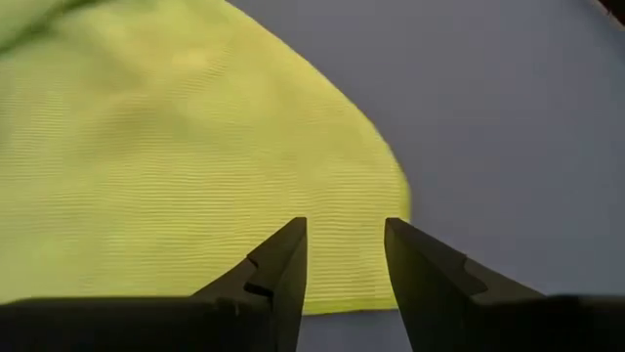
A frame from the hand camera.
(1) Along the approach direction, how far must the gripper still advance to reach the cloth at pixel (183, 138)? (Unit: centimeters) Number only.
Solution: 8.2
(2) teleop check: sideways distance from claw to the cloth? (Unit: centimeters) Number only. Positive means right.
Solution: -8.6
